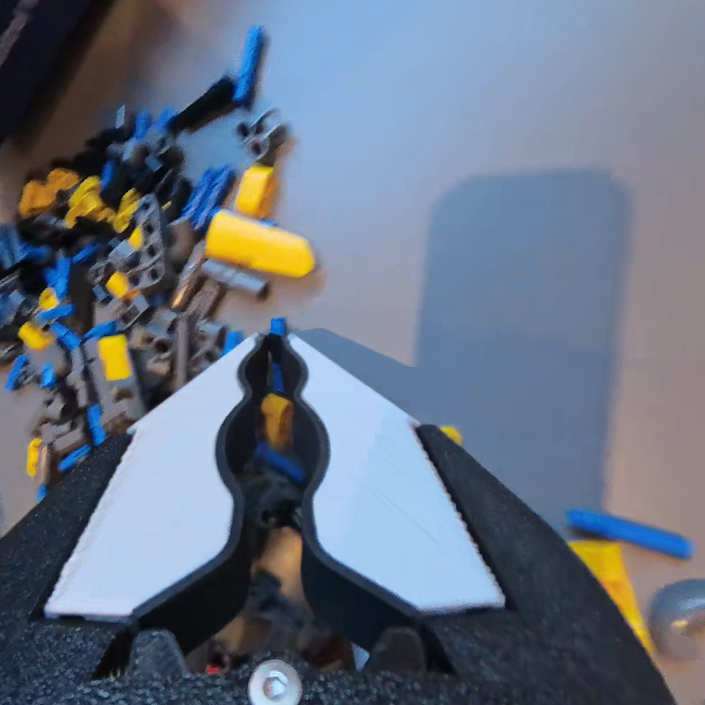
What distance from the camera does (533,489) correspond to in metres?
0.131

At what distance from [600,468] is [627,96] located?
9.2cm

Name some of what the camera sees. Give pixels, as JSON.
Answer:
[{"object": "small blue pin", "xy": [277, 329]}]

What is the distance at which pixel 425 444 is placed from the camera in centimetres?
9.5

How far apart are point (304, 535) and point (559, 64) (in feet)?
0.446

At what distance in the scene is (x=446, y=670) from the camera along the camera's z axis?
0.191 ft

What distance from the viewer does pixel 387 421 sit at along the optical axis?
0.100 m

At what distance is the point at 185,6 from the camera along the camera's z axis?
0.173 metres

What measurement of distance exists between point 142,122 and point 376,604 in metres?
0.178

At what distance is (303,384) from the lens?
0.367 ft

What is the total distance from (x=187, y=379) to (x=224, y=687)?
11.6 cm

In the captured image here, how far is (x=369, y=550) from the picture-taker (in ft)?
0.231

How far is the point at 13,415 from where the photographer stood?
0.186 meters

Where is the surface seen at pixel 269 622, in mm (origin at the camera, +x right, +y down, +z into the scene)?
(-27, 88, 142)

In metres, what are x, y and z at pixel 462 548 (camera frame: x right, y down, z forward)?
(0.016, 0.031, 0.074)
